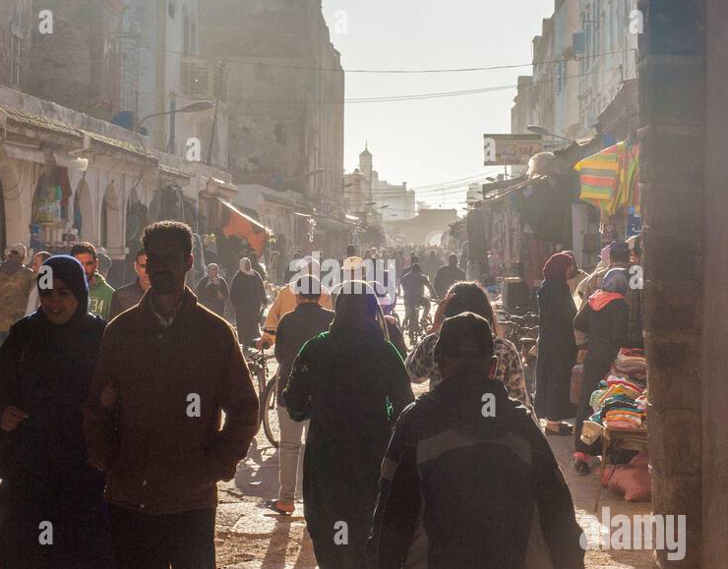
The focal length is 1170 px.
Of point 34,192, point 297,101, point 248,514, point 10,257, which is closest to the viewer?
point 248,514

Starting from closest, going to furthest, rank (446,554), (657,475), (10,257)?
1. (446,554)
2. (657,475)
3. (10,257)

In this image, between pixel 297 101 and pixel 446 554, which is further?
pixel 297 101

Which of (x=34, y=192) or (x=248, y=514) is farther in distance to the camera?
(x=34, y=192)

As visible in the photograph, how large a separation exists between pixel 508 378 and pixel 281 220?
48172 millimetres

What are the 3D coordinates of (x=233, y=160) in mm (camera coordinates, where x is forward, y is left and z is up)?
(63490, 7064, 6703)

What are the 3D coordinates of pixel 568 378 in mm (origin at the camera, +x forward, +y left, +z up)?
(11671, -2034, -943)

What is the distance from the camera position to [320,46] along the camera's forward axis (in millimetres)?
69799

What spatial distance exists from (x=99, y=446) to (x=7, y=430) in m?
0.42

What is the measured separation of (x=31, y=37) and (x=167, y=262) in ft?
82.2

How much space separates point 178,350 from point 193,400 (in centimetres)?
20

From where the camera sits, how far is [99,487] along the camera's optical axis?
4690 mm

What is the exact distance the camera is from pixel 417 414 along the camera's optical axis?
3.56m

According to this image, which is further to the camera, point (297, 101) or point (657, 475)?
point (297, 101)

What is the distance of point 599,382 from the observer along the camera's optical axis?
1031 centimetres

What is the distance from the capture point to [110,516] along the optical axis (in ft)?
14.9

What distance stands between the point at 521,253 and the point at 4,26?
40.5 ft

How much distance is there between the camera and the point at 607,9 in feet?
113

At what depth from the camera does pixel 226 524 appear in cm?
834

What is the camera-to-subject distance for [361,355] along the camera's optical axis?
5.63 m

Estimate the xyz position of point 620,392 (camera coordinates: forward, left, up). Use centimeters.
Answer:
(956, -209, -88)

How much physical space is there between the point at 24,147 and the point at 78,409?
14909 mm

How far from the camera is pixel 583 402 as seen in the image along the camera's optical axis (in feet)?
34.0
